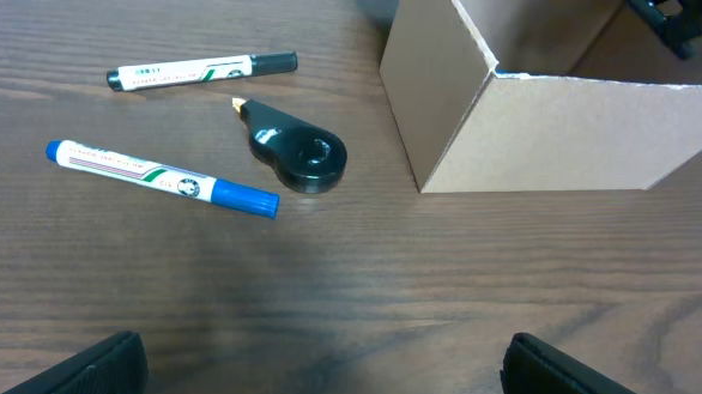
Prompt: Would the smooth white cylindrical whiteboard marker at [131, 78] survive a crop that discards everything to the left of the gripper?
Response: no

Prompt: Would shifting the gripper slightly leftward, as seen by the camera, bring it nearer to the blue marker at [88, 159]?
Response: yes

